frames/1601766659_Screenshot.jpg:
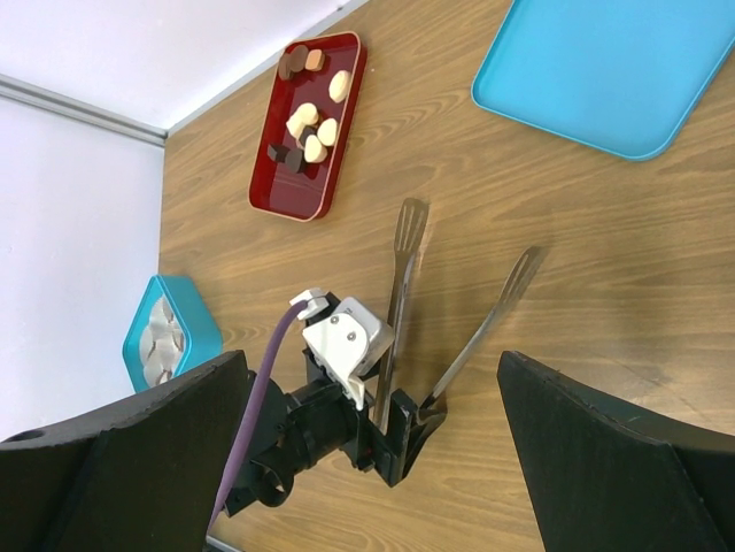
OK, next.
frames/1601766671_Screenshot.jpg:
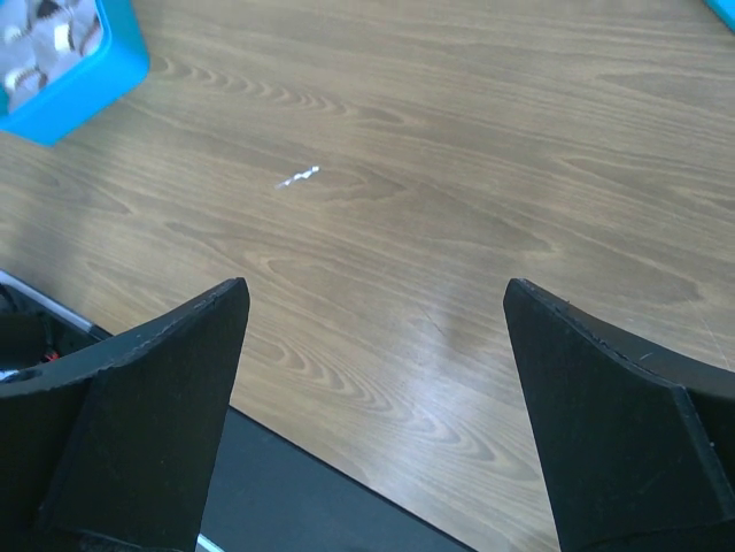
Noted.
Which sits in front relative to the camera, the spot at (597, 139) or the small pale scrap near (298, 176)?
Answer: spot at (597, 139)
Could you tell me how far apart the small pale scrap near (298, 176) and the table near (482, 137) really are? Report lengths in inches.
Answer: 7.3
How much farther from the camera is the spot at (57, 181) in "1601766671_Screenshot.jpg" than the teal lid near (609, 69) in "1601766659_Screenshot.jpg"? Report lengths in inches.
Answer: 5.7
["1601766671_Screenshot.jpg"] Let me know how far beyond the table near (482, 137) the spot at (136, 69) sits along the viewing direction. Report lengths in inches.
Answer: 4.0
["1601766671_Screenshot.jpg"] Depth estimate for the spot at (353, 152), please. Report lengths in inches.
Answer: 17.5
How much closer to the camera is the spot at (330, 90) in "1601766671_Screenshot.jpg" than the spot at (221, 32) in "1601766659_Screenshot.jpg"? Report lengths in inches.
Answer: 7.2
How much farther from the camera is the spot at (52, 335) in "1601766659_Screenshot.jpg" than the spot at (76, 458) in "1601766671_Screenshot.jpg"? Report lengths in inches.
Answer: 27.7
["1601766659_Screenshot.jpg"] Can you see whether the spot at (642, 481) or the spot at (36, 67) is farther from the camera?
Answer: spot at (36, 67)
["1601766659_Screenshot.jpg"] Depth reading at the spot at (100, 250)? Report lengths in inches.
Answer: 33.0
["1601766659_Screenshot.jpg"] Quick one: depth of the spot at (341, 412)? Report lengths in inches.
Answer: 14.3
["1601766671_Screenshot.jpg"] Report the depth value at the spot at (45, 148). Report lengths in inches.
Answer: 22.4
